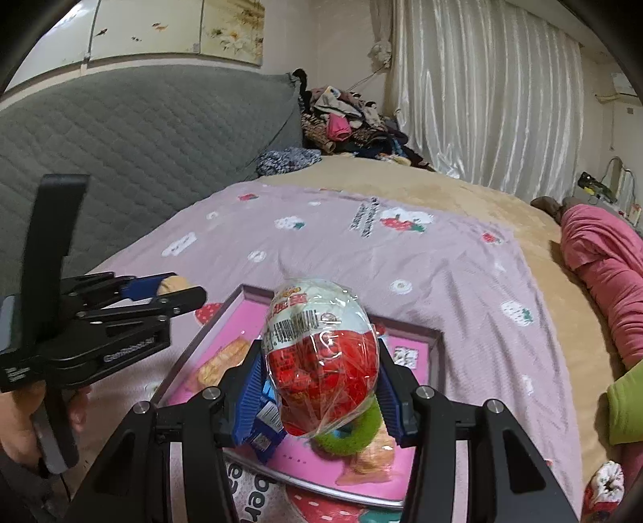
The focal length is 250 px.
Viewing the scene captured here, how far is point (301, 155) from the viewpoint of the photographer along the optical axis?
3.913 feet

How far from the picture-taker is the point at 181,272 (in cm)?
43.4

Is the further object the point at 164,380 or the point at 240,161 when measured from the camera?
the point at 240,161

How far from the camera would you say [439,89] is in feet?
4.999

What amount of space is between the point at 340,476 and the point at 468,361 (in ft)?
0.734

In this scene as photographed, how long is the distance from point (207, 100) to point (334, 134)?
0.897 metres

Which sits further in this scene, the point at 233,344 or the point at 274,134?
the point at 274,134

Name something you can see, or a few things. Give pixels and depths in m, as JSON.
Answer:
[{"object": "big wrapped egg", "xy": [322, 358], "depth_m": 0.088}]

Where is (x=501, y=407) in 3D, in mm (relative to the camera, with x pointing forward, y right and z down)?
(61, 65, 45)

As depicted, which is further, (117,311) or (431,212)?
(431,212)

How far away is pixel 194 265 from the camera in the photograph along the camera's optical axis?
1.481 feet

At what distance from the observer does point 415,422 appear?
0.221ft

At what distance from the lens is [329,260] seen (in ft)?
1.512

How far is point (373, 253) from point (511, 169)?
242.1cm

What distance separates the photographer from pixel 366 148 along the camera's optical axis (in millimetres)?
1520

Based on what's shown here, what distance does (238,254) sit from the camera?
1.568ft

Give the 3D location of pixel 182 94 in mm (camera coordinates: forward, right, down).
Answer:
(604, -501, -682)

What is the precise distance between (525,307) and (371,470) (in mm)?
411
